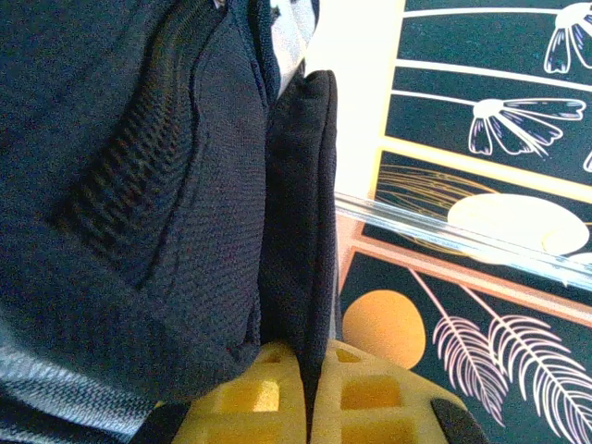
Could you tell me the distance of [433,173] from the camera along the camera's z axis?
68.6 centimetres

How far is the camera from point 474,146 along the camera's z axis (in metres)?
0.580

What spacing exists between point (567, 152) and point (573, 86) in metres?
0.125

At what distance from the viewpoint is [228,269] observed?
0.082 meters

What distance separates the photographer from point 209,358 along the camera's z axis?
67mm

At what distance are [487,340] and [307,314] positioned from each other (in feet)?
2.678

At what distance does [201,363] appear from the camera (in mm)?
65

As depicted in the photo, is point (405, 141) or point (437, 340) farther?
point (437, 340)

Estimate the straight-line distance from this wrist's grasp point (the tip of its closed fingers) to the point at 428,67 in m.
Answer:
0.486

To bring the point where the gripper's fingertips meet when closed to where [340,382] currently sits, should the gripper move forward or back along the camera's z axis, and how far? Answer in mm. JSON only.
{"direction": "back", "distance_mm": 23}

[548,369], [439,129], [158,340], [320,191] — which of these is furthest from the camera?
[548,369]

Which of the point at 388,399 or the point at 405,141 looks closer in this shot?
the point at 388,399

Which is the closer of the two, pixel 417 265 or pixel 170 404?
pixel 170 404

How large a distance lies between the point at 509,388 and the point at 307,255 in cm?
82.2

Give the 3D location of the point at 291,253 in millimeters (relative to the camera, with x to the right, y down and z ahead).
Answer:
(-1, 9, 106)

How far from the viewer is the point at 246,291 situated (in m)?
0.085

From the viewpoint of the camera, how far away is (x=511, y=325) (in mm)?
771

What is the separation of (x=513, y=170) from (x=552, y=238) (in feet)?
0.774

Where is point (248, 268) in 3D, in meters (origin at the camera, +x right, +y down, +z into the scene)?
(-0.011, 0.011, 0.088)

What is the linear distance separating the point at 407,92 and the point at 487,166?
20.3 cm

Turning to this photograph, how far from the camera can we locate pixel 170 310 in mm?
64

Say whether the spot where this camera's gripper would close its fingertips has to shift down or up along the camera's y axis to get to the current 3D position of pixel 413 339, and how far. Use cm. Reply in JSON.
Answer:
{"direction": "down", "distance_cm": 21.3}

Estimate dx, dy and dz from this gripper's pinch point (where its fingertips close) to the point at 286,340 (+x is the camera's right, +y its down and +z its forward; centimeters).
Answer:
(-0.3, -0.6, -0.6)

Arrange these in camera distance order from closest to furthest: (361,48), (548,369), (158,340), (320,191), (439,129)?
(158,340), (320,191), (361,48), (439,129), (548,369)

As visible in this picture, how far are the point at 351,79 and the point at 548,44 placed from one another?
0.803 feet

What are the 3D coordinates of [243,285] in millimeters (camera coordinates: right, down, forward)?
(-12, 14, 85)

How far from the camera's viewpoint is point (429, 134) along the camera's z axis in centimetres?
59.5
